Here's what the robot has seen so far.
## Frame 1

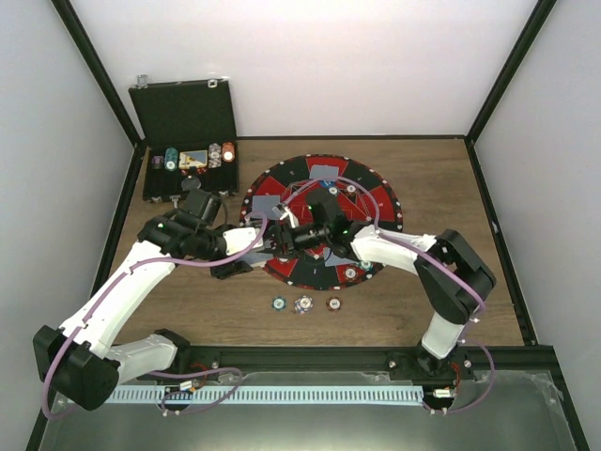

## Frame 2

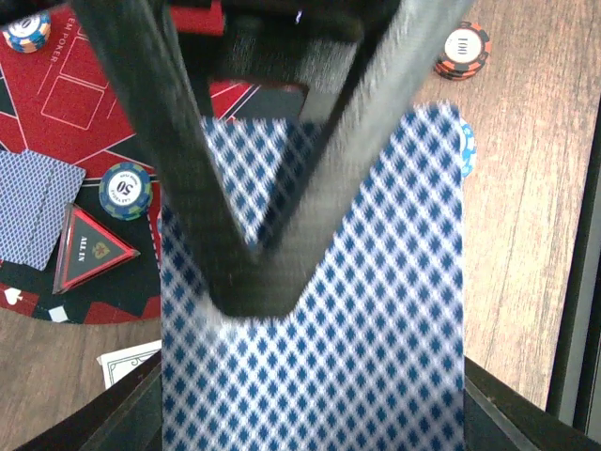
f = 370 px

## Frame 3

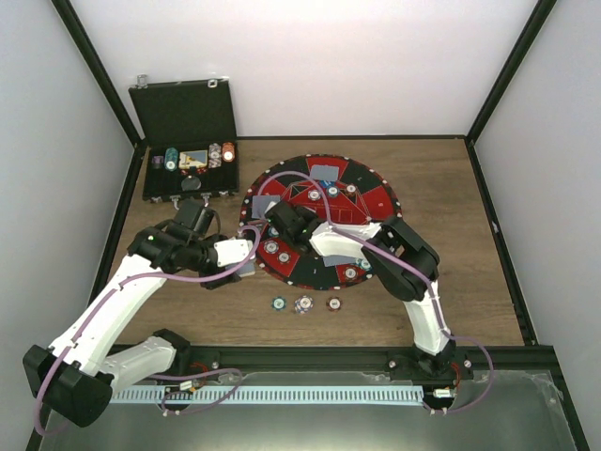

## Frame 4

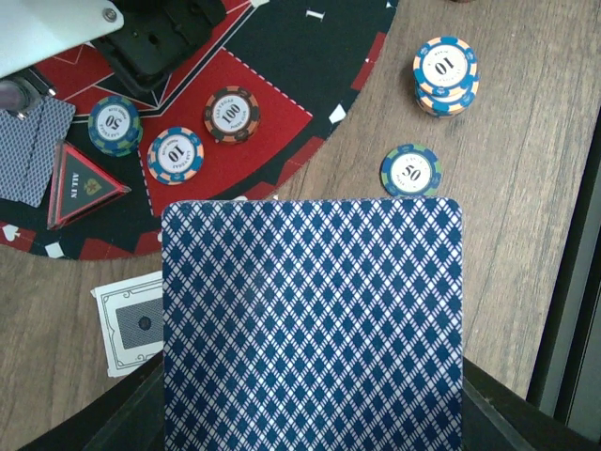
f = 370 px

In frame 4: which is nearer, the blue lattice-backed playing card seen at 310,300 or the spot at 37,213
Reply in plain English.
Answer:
That would be the blue lattice-backed playing card seen at 310,300.
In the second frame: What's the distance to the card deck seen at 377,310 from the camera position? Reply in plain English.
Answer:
Roughly 2.7 in from the viewpoint.
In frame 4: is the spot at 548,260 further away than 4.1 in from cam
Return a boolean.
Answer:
True
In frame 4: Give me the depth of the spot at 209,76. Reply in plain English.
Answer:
I'd estimate 10.7 in.
